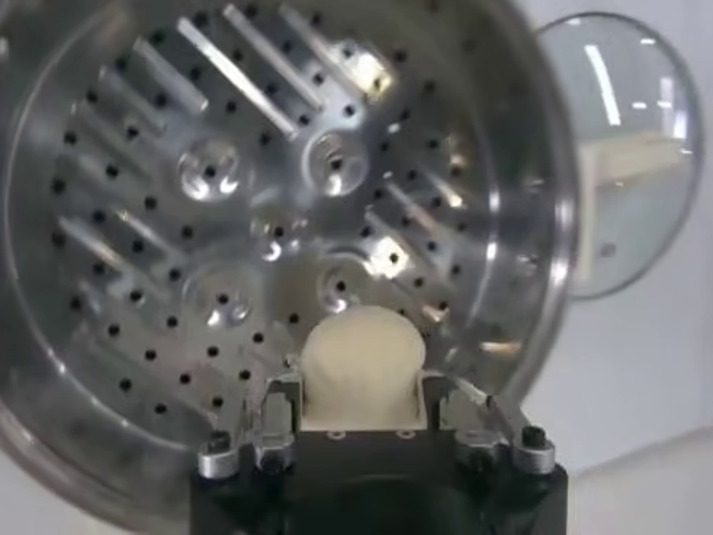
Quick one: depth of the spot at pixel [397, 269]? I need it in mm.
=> about 311 millimeters
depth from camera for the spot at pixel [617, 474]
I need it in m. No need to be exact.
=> about 0.58 meters
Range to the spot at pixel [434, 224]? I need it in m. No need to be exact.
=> about 0.31 meters
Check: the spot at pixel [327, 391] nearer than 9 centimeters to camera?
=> nope
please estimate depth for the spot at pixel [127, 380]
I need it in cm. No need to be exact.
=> about 27 centimeters
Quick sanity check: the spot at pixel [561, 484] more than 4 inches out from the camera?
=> yep
